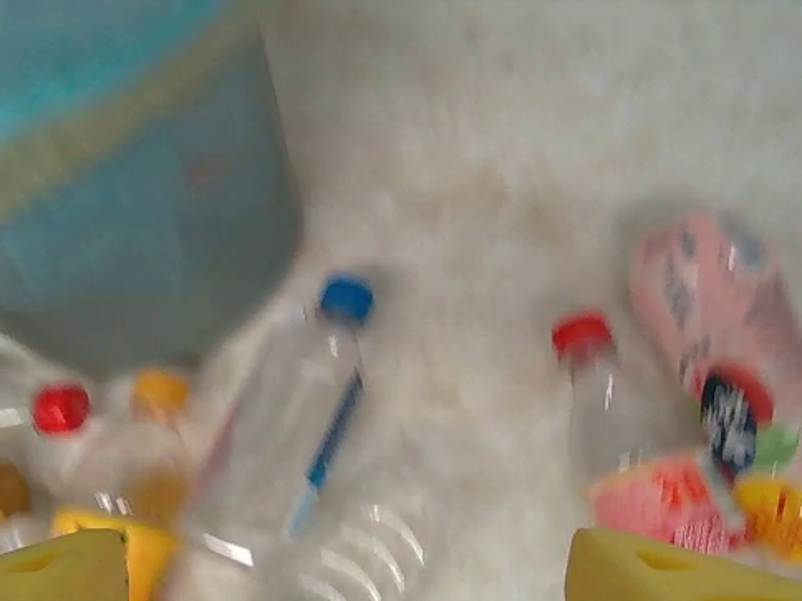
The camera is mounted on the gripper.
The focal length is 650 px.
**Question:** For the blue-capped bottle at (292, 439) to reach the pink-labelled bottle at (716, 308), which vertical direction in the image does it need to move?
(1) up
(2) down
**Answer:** 1

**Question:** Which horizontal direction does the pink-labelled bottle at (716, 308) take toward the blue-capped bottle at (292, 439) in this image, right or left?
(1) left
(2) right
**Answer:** 1

